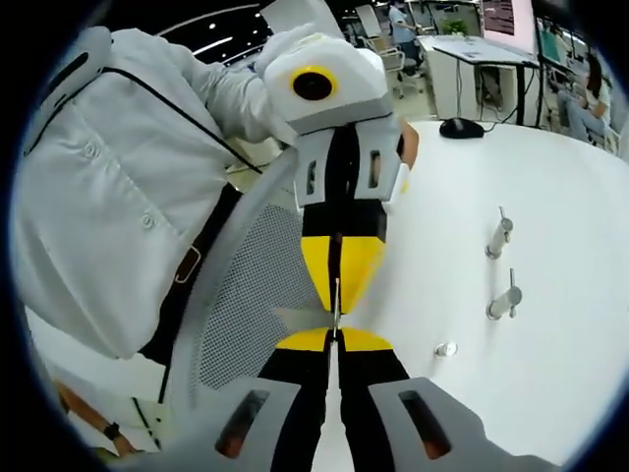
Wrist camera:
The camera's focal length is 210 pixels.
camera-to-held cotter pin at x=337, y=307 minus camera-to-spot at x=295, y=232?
Approximately -17.0 cm.

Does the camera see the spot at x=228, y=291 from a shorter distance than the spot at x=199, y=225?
no

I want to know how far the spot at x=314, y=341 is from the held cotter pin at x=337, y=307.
Just about 3.0 cm.

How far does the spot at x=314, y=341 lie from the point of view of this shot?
9.3 cm or so.

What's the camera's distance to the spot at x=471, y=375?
The depth is 15.4 cm.

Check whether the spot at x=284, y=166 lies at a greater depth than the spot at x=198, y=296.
yes

